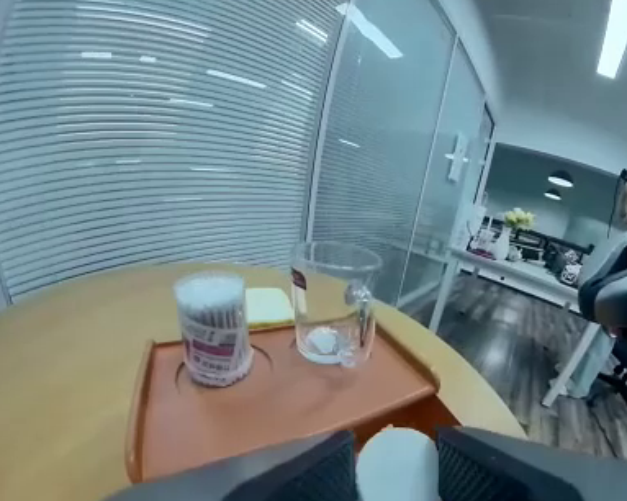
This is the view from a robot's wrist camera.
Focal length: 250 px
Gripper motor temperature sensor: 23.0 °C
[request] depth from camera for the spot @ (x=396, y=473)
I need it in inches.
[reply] 2.9in
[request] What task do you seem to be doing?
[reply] Moving a white object near a tray
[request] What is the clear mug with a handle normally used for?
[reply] It is normally used for holding drinks.
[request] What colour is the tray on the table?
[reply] Orange-brown
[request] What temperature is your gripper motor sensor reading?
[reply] My gripper motor temperature sensor reads 23.0 °C.
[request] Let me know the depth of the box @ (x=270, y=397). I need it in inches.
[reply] 6.9in
